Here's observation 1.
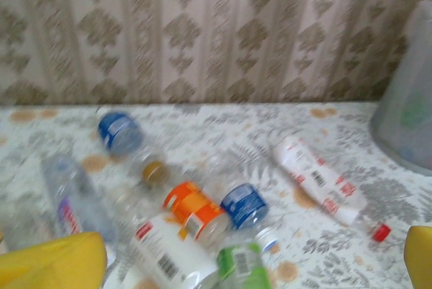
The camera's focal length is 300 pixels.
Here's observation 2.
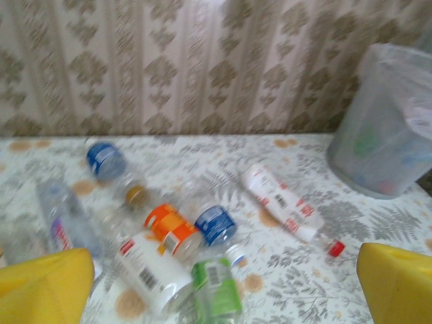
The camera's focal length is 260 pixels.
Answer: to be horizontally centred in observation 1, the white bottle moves left.
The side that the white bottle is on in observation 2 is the right.
